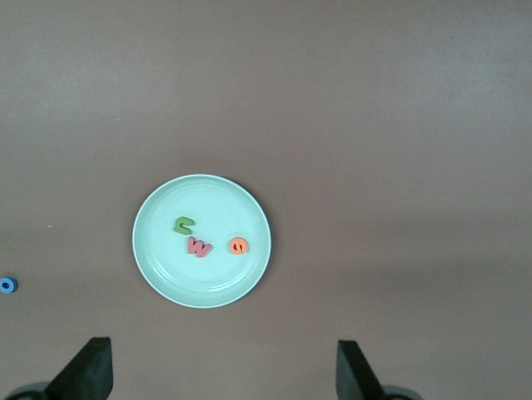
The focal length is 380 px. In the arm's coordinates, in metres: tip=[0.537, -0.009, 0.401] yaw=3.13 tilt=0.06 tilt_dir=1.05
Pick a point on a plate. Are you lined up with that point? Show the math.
Plate: at (161, 268)
Where the gripper would land: (250, 206)
Offset right in the image ≈ -0.133 m
Offset up in the image ≈ -0.095 m
Image right, in the arm's axes = (cos(yaw), sin(yaw)) = (cos(3.13), sin(3.13)) = (-1.000, 0.012)
Image up, in the arm's axes = (-sin(yaw), cos(yaw)) = (-0.012, -1.000)
Move = offset right × image right + offset up × image up = -0.133 × (-1.000, 0.012) + (-0.095) × (-0.012, -1.000) = (0.134, 0.093) m
New position = tip + move = (0.537, -0.009) + (0.134, 0.093) = (0.671, 0.084) m
Length of the move = √(0.134² + 0.093²) = 0.163 m
Lined up (within 0.02 m)? 0.163 ≥ 0.02, so no
